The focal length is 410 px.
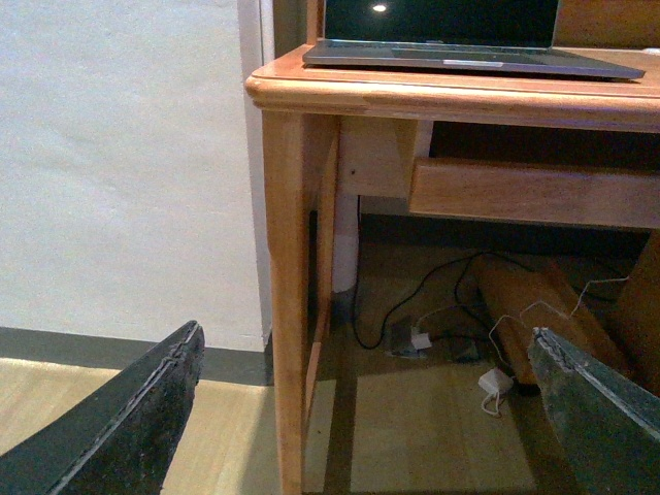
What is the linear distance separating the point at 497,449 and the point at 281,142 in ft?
2.652

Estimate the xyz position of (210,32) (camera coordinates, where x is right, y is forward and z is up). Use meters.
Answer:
(-0.168, 0.579, 0.313)

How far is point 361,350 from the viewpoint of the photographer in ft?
3.531

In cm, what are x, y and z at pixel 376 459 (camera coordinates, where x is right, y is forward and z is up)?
(9.6, 82.8, -41.6)

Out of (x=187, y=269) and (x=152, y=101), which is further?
(x=187, y=269)

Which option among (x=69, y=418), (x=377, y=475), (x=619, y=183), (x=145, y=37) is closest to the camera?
(x=69, y=418)

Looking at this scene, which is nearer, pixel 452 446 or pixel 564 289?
pixel 452 446

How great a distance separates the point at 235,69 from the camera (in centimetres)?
60.4

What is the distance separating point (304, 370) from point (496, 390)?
61.9cm

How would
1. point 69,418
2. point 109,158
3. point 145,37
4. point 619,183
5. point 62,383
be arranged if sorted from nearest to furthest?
1. point 69,418
2. point 619,183
3. point 145,37
4. point 109,158
5. point 62,383

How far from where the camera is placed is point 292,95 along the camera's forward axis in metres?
0.321

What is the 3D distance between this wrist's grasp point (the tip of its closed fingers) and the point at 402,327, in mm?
1082

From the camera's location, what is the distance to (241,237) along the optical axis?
2.475 ft

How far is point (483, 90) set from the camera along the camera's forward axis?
0.314m

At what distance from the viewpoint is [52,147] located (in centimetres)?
68.5

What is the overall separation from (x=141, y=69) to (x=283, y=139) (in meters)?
0.392

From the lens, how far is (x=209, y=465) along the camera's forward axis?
80.1 cm

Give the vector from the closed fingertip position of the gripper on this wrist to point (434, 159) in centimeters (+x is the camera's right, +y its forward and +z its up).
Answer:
(7.8, 24.0, 10.0)

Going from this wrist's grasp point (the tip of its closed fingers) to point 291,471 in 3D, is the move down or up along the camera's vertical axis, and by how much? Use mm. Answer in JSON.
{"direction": "down", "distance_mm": 315}

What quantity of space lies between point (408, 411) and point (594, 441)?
0.911 meters

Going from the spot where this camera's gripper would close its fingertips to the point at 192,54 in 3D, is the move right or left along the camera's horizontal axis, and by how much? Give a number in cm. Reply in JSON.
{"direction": "left", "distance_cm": 20.9}

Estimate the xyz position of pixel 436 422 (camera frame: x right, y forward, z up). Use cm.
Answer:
(23.6, 90.3, -37.2)

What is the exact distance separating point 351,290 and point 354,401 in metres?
0.297

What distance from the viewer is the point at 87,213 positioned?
29.48 inches

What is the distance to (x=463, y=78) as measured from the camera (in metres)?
0.342

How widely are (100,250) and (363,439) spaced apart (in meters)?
0.655

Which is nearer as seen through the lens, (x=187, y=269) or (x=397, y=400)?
(x=187, y=269)
